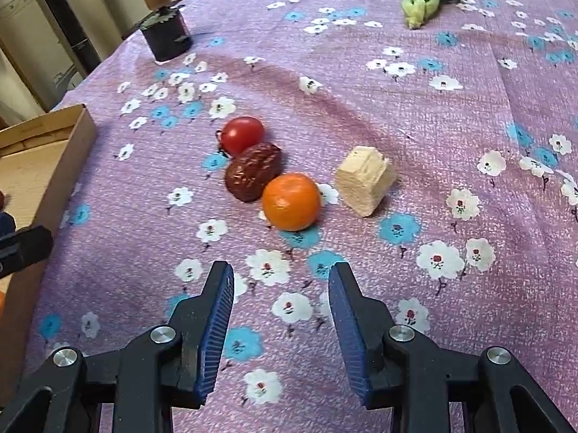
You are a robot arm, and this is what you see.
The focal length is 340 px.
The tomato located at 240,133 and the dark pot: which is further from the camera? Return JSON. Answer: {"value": "dark pot"}
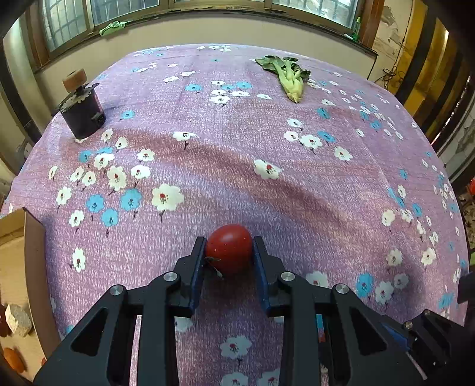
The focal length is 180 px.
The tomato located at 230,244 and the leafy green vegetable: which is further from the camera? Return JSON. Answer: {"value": "leafy green vegetable"}
